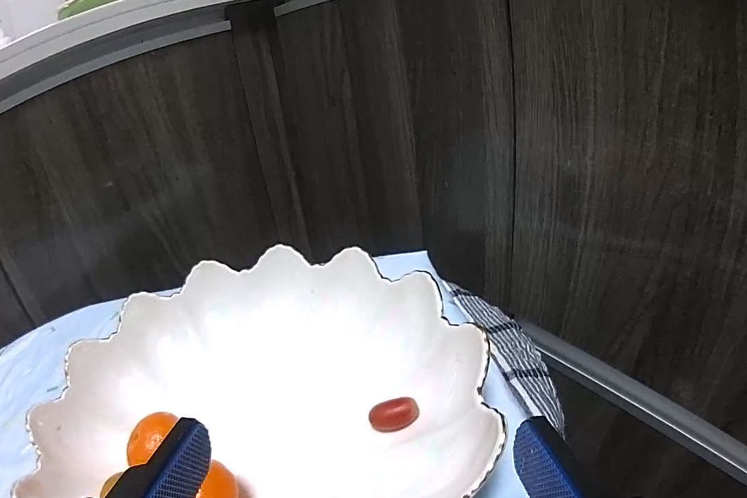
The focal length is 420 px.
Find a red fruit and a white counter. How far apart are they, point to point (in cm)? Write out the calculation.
Red fruit: at (393, 414), depth ≈ 24.3 cm
White counter: at (150, 10), depth ≈ 37.4 cm
Gap across the image ≈ 50.3 cm
Depth gap = 37.4 - 24.3 = 13.1 cm
Distance = √(gap across the image² + depth gap²) = √(50.3² + 13.1²) = 52.0 cm
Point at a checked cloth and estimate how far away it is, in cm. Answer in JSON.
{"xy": [520, 353], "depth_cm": 29.4}
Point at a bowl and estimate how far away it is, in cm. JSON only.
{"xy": [301, 353], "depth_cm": 31.3}
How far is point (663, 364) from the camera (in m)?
0.27
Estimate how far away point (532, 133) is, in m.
0.28
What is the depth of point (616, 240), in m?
0.27
